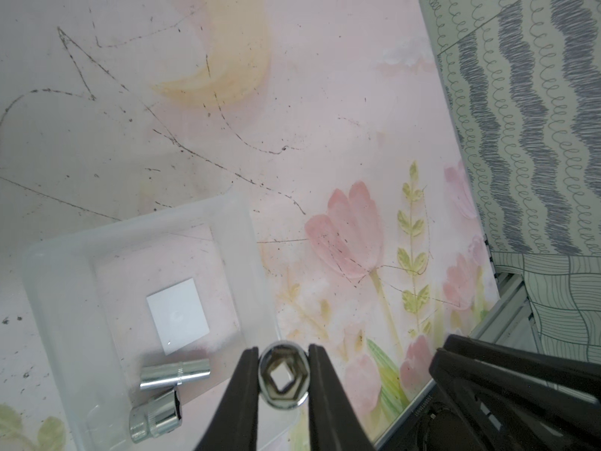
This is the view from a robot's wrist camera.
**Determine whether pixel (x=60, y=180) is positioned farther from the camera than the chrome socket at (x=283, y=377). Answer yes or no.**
yes

